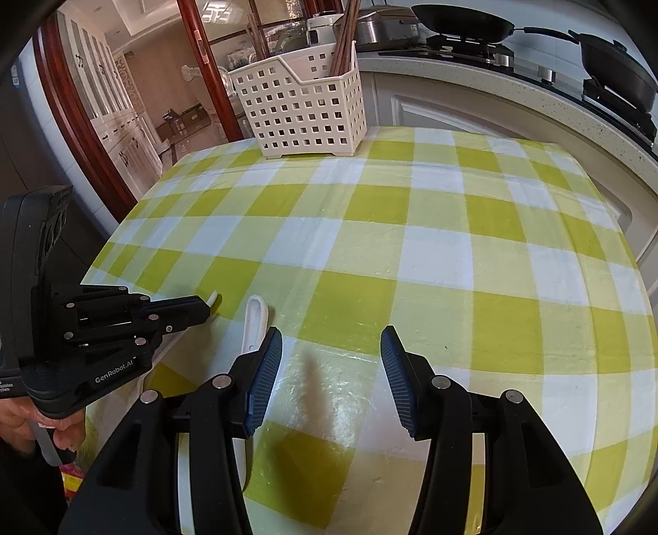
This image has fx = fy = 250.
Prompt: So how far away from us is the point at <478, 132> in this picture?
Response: 15.9 inches

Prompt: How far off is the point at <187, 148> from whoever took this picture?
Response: 121.6 inches

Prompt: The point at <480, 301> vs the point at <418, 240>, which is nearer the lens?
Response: the point at <480, 301>

